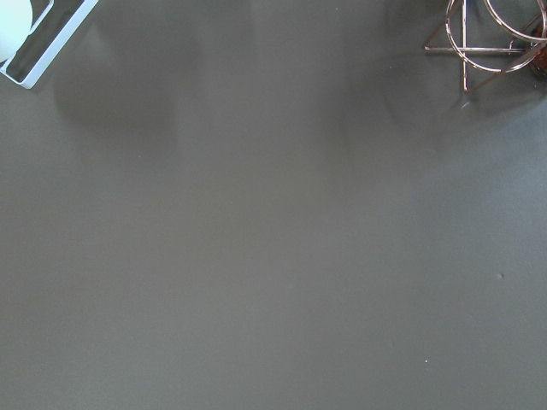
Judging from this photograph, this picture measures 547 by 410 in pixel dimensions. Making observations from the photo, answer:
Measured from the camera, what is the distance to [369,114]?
1.274ft

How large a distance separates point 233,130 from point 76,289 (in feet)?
0.705

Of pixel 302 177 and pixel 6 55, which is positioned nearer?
pixel 6 55

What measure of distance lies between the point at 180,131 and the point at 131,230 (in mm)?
106

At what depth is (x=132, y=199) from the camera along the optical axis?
0.384 metres

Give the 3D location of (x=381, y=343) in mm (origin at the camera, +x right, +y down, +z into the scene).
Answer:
(102, 130, 378)

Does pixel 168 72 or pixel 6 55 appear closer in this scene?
pixel 6 55

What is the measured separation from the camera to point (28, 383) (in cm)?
37.5

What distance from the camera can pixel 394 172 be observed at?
0.386 m

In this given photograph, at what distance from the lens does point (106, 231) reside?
15.04 inches

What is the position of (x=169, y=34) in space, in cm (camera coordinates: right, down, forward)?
(-10.3, -17.0, 39.1)

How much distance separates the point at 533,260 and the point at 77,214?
0.442m

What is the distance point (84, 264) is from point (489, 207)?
0.394 metres

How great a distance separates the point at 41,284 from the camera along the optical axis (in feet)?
1.245

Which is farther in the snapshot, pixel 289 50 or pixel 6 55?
pixel 289 50

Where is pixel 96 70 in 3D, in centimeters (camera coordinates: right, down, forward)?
(-17.4, -13.4, 39.0)

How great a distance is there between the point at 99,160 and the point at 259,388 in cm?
26.7

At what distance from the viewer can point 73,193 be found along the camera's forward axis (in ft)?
1.259

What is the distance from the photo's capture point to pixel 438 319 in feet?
1.246

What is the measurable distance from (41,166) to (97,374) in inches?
8.16

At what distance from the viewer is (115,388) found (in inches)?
14.76
